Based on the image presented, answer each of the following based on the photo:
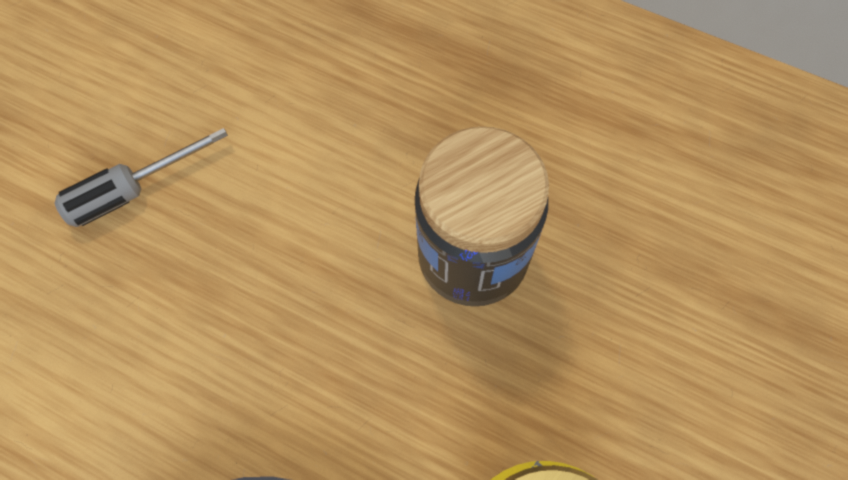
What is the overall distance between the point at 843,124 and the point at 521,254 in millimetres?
253

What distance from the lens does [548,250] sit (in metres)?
0.419

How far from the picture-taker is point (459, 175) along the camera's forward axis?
1.070 feet

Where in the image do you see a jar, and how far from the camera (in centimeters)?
(479,214), 31.9 centimeters

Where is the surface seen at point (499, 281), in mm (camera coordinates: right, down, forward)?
(38, 21, 364)

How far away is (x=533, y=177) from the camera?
1.067 ft

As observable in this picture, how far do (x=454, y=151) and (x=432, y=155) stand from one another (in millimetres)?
10

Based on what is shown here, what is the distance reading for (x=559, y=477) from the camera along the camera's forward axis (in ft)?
0.873

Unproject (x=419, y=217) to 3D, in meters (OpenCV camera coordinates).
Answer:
(-0.002, -0.011, 0.340)

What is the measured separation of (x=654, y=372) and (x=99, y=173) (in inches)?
13.21

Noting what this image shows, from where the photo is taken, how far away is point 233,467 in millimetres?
378

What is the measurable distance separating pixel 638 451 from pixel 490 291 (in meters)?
0.115

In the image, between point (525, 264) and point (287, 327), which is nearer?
point (525, 264)

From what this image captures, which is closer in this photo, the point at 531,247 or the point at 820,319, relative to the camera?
the point at 531,247

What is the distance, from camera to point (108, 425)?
1.269 ft

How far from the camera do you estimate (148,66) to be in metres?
0.469

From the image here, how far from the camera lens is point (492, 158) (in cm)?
32.9

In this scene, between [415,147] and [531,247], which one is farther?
[415,147]
